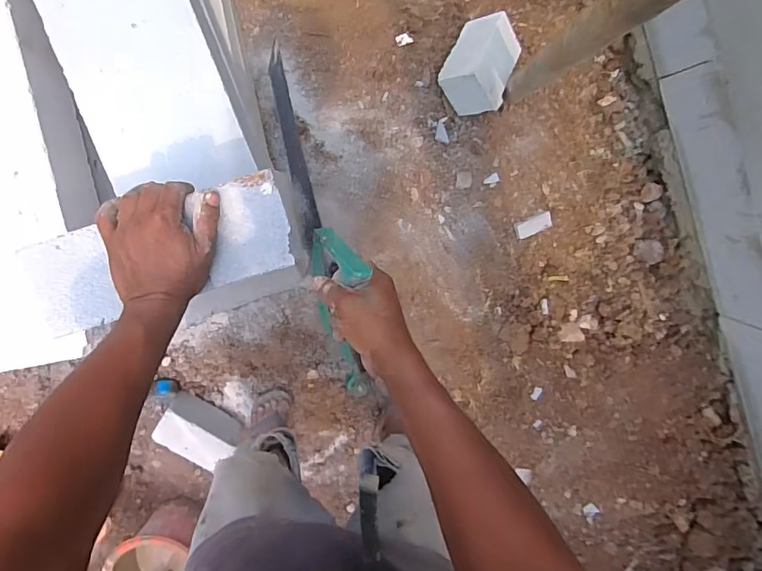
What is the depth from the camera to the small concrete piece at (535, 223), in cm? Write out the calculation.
Edges: (515, 232), (551, 217)
Real size across the line of sight ~ 10.5 cm
Size in the image = sqrt((551 - 515)**2 + (232 - 217)**2) = 39 px
Focal length ~ 480 px
Depth = focal length * real size / size in the image = 480 * 10.5 / 39 = 129.2 cm
